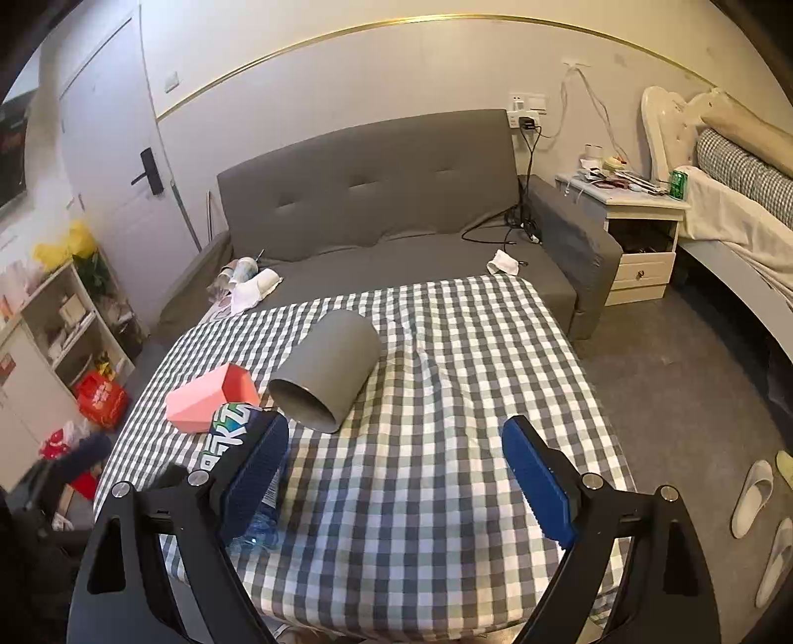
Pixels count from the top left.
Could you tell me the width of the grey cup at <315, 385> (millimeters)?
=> Roughly 69 mm.
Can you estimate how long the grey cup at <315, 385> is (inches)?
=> Roughly 4.6 in.
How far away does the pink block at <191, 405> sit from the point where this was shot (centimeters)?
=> Roughly 24.6 cm.
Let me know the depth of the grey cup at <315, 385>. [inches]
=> Roughly 8.8 in.
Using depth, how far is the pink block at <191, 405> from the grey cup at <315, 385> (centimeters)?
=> Roughly 14.5 cm.
